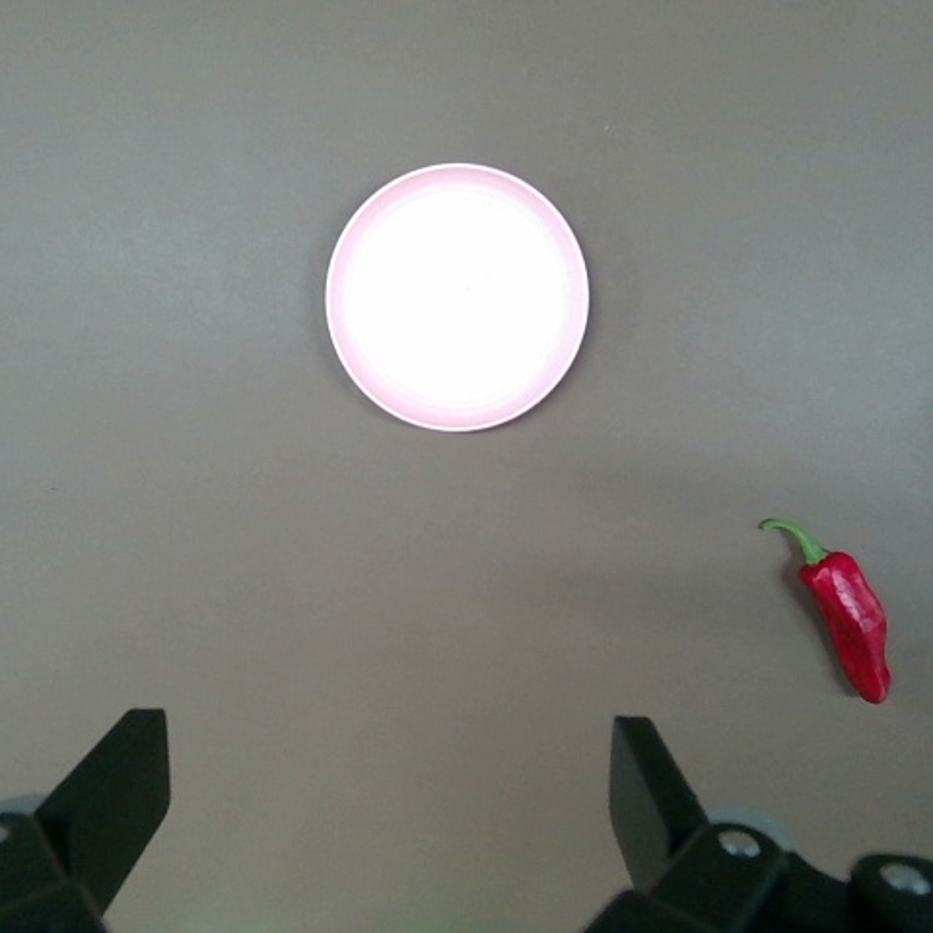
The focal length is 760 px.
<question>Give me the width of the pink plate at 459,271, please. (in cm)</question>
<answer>About 19.8 centimetres, judging by the image.</answer>
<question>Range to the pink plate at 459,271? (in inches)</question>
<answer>Looks like 22.8 inches.</answer>
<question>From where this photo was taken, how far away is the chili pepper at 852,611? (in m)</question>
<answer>Estimated at 0.585 metres.</answer>
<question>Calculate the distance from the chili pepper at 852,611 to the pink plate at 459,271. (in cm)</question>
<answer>Approximately 40.5 centimetres.</answer>
